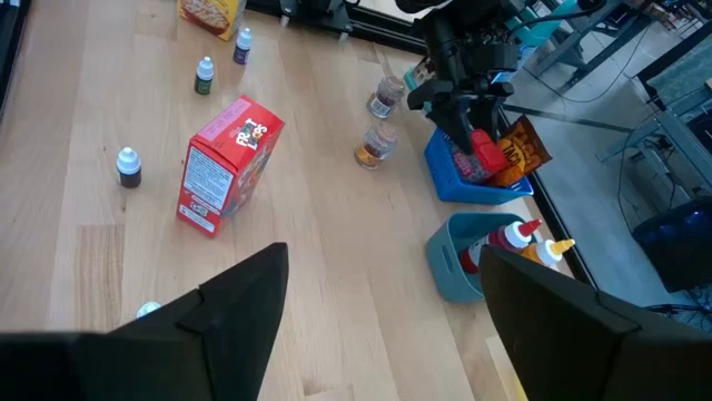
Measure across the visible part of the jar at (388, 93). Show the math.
Physical size ≈ 6.2 cm
Opposite edges: (374, 114), (398, 79)
Apparent size = √((398 - 374)² + (114 - 79)²) = 42 px
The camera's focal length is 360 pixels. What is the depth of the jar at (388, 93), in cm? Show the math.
Depth = focal length × physical size / apparent size = 360 × 6.2 / 42 = 53.1 cm
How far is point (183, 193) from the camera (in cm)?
31.1
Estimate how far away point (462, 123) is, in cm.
47.2
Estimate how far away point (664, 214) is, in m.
2.42
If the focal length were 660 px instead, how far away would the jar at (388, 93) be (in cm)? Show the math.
Depth = focal length × physical size / apparent size = 660 × 6.2 / 42 = 97.4 cm
